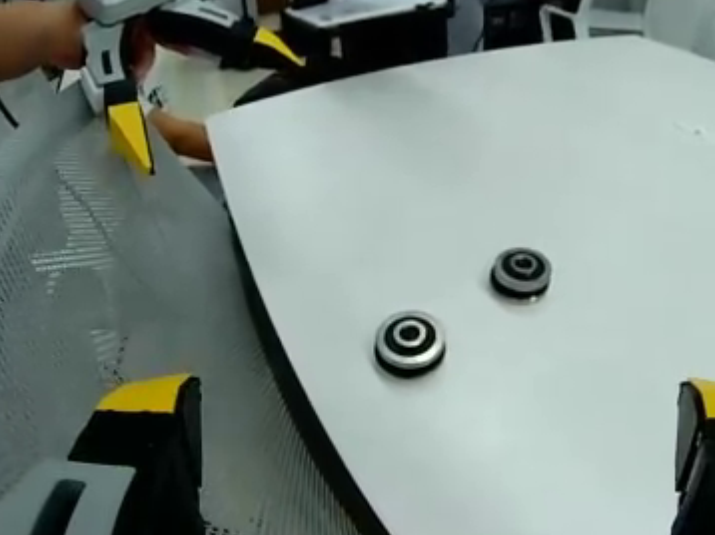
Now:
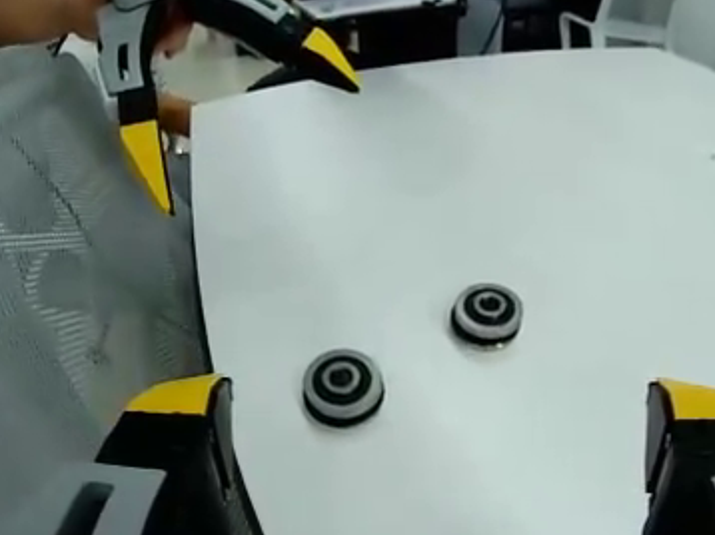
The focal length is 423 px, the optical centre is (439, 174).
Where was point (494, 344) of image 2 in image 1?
[529, 297]
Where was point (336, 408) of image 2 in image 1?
[407, 360]
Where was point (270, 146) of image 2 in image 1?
[292, 148]
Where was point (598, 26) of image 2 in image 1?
[581, 18]
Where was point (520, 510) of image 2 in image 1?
[575, 430]
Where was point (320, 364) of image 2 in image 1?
[390, 323]
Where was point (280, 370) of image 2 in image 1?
[345, 339]
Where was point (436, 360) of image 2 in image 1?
[481, 314]
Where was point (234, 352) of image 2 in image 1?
[299, 329]
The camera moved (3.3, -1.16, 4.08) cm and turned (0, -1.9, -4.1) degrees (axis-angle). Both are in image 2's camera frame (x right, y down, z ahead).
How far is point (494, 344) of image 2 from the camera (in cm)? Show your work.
In image 1: (529, 297)
Lens distortion: too large to triangulate
Depth by eye ≈ 23.6 cm
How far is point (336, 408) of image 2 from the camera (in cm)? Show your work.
In image 1: (407, 360)
Lens distortion: too large to triangulate
Depth by eye ≈ 18.2 cm
